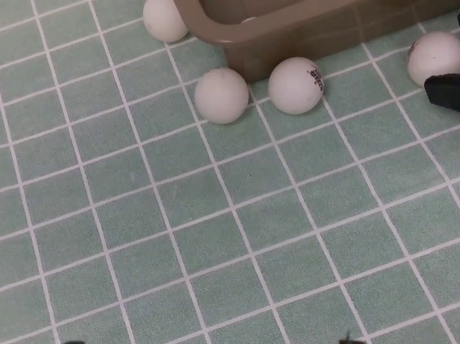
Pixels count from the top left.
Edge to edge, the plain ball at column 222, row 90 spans 4 centimeters.
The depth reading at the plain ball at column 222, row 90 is 41 centimeters.
